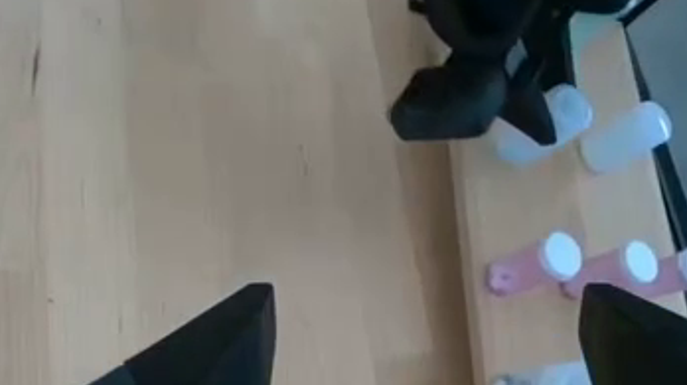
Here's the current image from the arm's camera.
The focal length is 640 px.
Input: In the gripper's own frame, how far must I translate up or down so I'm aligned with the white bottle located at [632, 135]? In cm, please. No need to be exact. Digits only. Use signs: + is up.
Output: -5
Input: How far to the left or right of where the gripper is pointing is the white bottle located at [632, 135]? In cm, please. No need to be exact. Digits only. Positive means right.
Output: 18
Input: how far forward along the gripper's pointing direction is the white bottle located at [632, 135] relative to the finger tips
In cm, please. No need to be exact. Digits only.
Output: 35
